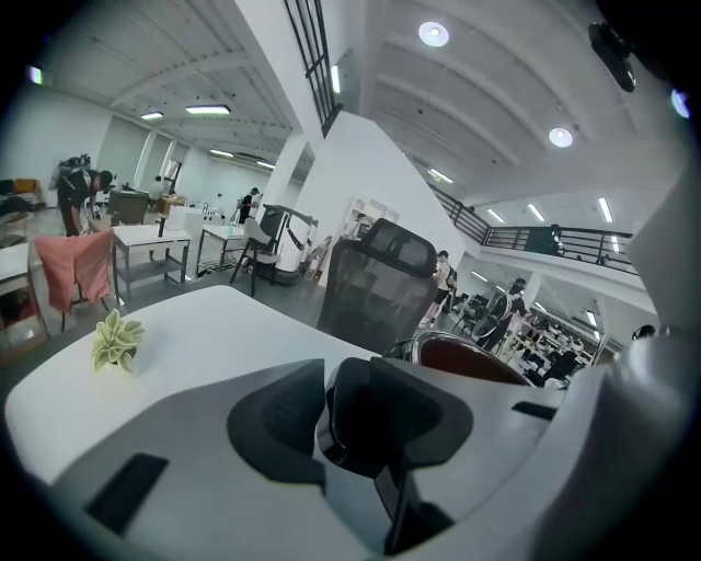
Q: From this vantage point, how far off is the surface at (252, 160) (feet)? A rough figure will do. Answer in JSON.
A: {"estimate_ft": 15}
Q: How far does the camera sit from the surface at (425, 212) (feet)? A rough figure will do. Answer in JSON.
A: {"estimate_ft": 11}
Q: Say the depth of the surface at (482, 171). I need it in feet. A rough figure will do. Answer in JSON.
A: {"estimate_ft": 16}
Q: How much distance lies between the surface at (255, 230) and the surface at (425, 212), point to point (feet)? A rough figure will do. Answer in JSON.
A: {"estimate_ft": 11}
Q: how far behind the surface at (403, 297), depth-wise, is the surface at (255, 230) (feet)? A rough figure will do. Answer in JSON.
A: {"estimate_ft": 4}
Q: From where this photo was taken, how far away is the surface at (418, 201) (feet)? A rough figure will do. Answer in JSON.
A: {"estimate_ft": 11}
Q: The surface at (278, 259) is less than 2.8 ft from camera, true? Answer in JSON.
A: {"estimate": false}
